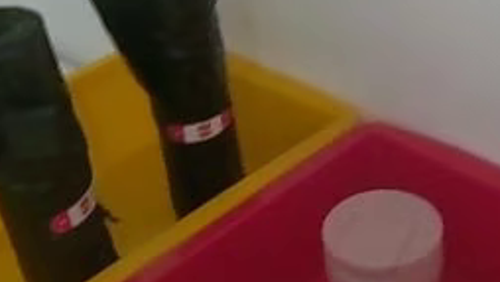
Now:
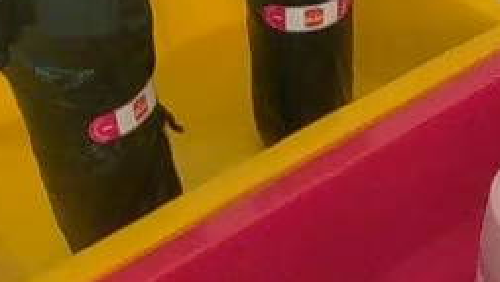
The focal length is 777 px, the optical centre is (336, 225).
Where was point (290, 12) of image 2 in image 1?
[186, 129]
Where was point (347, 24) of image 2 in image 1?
[231, 132]
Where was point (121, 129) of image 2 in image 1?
[72, 222]
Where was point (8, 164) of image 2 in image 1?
out of view
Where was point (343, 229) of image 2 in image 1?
[239, 273]
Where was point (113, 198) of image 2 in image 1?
[72, 272]
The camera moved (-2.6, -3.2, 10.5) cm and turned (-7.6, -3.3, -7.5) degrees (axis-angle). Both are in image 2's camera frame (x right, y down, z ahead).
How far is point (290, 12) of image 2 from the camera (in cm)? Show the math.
Match in image 1: (186, 129)
Lens distortion: small
With the camera's turn undone = (186, 129) rotated by (7.6, 3.3, 7.5) degrees = (249, 7)
Disparity in x = 249 − 290 = -41 px
Pixels from centre = 249 − 336 = -87 px
Depth = (focal length × move right − pixels from centre × move ahead) / disparity = (777 × (-2.6) − (-87) × 10.5) / (-41) = (-2020.2 − (-913.5)) / (-41) = -1106.7 / (-41) = 27.0 cm
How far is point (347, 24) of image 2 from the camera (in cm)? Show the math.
Match in image 1: (231, 132)
Lens distortion: small
With the camera's turn undone = (231, 132) rotated by (7.6, 3.3, 7.5) degrees = (294, 16)
Disparity in x = 294 − 347 = -53 px
Pixels from centre = 294 − 336 = -42 px
Depth = (focal length × move right − pixels from centre × move ahead) / disparity = (777 × (-2.6) − (-42) × 10.5) / (-53) = (-2020.2 − (-441)) / (-53) = -1579.2 / (-53) = 29.8 cm
